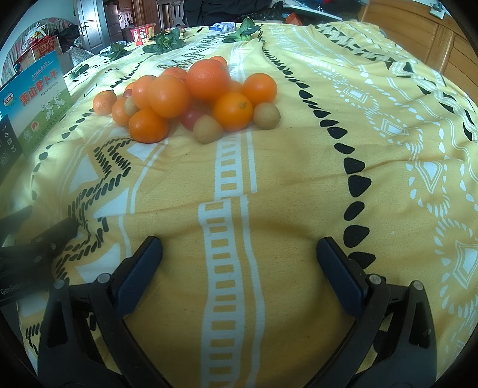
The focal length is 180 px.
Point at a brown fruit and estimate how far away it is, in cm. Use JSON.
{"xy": [208, 131], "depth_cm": 14.2}
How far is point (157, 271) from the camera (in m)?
0.089
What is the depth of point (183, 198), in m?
0.108
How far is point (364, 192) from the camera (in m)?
0.098
